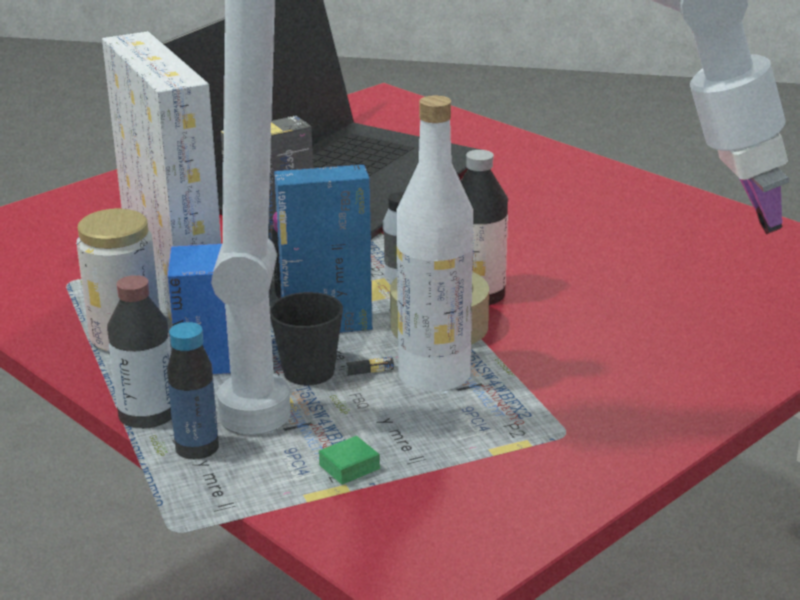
1. How far off is point column 704, row 159 from whoever took this picture? Report lengths in m. Return JSON.
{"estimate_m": 3.91}
2. What's the range from the camera to the bottle at column 434, row 262? Report lengths in m. Return JSON.
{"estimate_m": 1.33}
3. What is the direct line distance between the cup at column 307, row 344 and the box at column 327, row 238? Report lengths in m. Return JSON.
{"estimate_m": 0.13}
4. distance from camera to the box at column 327, row 238? Report lengths in m. Return JSON.
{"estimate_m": 1.45}
5. Could you tell me how far apart the bottle at column 434, row 262 and point column 737, row 135 really are? Report lengths in m. Return JSON.
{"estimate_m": 0.32}
